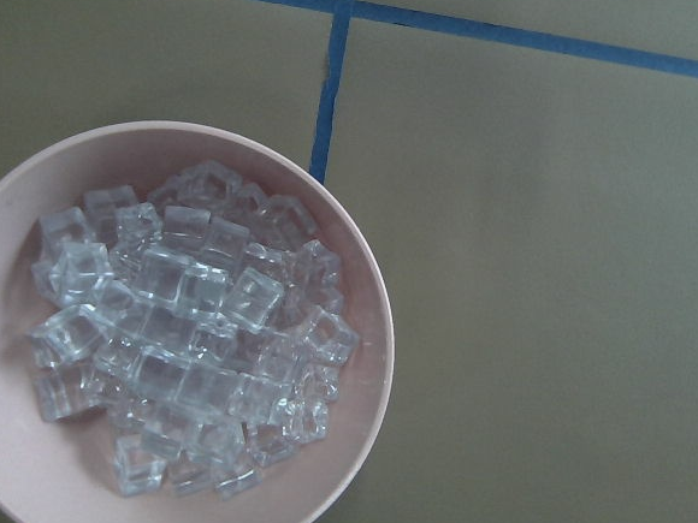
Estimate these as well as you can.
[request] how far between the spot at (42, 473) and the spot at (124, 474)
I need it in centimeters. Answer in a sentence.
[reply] Taking depth into account, the spot at (42, 473) and the spot at (124, 474) are 3.8 cm apart.
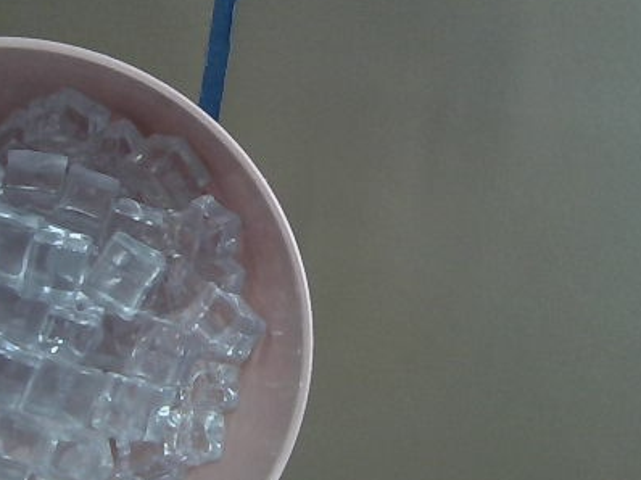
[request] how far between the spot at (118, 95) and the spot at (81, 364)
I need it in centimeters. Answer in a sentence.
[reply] Taking depth into account, the spot at (118, 95) and the spot at (81, 364) are 10.6 cm apart.
